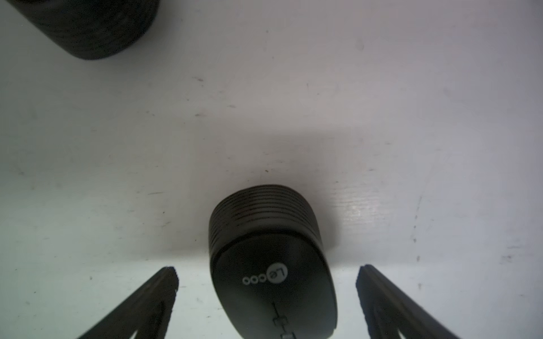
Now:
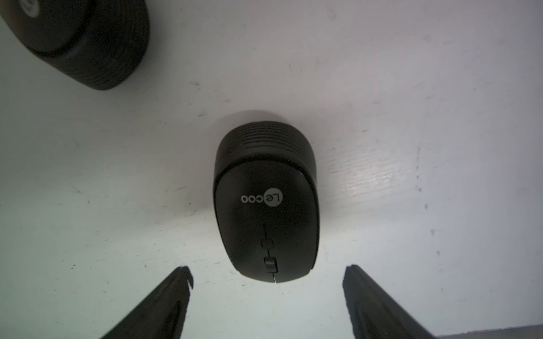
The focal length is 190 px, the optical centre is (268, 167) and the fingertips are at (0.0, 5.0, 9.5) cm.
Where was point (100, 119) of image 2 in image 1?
[72, 93]
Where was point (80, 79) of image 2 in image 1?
[56, 38]
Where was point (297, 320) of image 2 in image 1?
out of view
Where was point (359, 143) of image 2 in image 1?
[363, 181]
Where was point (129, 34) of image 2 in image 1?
[134, 2]
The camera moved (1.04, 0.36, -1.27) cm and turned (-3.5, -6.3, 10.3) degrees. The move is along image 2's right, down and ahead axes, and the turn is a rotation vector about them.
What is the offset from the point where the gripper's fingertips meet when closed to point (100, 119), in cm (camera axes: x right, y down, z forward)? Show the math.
In image 1: (72, 93)
Lens distortion: small
Corrected for the turn = (72, 93) rotated by (3.5, 6.3, -10.3) degrees = (98, 120)
Disparity in x = 98 - 100 = -2 px, too small to triangulate
Depth by eye ≈ 12.0 cm
Right of the camera ≈ -10.6 cm
Down from the camera ≈ -2.8 cm
Offset = (right, down, depth) - fingertips = (-10.6, -2.8, 12.0) - (0.0, 5.0, 9.5) = (-10.6, -7.8, 2.5) cm
Would closing now pinch that exact spot? no
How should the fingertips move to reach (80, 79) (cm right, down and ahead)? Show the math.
In image 1: (56, 38)
Lens distortion: small
Corrected for the turn = (56, 38) rotated by (3.5, 6.3, -10.3) degrees = (74, 72)
Disparity in y = 72 - 79 = -7 px, too small to triangulate
Depth by eye ≈ 9.6 cm
Right of the camera ≈ -9.5 cm
Down from the camera ≈ -4.2 cm
Offset = (right, down, depth) - fingertips = (-9.5, -4.2, 9.6) - (0.0, 5.0, 9.5) = (-9.5, -9.2, 0.1) cm
Would closing now pinch that exact spot? no
